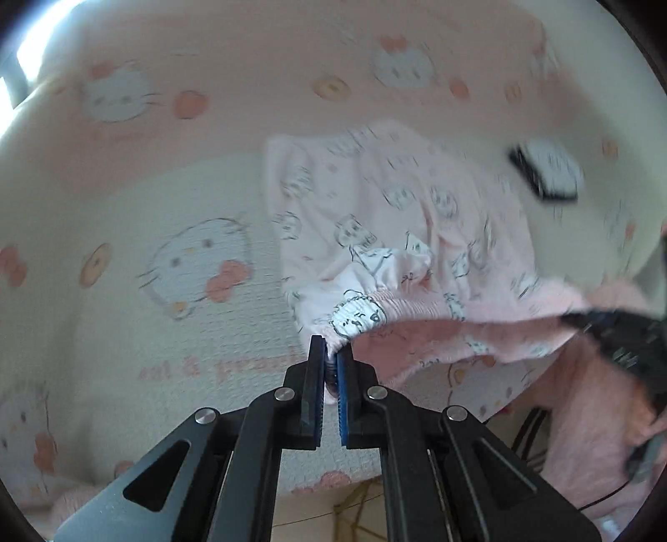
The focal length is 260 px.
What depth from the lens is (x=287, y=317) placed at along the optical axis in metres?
0.268

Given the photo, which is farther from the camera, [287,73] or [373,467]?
[287,73]

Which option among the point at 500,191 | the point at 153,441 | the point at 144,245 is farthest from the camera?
the point at 500,191

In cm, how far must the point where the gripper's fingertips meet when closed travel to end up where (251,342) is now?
15.1

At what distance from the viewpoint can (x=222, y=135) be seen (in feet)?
1.205

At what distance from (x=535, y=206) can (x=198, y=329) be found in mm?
615

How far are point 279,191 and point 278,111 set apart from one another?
20.0 cm

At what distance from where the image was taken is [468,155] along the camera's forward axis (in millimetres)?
419

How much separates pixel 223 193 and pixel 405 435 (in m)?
0.360

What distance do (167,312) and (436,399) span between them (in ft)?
1.039

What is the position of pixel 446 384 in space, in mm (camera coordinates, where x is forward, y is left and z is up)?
(247, -128, -116)

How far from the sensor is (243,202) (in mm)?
327

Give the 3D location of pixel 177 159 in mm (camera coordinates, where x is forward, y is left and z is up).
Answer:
(340, 256, 200)

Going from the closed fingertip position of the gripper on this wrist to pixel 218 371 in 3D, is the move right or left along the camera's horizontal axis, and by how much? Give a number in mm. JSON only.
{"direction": "left", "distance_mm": 116}

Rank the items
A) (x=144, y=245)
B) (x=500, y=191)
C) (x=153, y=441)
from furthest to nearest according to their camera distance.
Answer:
1. (x=500, y=191)
2. (x=144, y=245)
3. (x=153, y=441)

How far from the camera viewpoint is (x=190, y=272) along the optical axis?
0.908 feet

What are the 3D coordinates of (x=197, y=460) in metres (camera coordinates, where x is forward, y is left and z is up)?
(0.048, 0.035, -0.047)

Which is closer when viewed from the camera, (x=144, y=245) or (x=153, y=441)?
(x=153, y=441)

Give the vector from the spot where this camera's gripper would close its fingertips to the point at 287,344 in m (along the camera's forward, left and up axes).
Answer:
(0.125, 0.045, -0.032)

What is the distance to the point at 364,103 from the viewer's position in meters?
0.421

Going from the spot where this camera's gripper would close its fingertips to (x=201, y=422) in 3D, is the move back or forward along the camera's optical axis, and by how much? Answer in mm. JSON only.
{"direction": "back", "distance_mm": 69}

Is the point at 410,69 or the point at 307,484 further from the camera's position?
the point at 410,69

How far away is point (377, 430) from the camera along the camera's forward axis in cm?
6.6

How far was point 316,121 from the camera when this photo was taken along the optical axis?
40.1cm

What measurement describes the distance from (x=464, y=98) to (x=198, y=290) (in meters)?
0.691

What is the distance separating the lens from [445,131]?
0.445 meters

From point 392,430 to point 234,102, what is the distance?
1.685ft
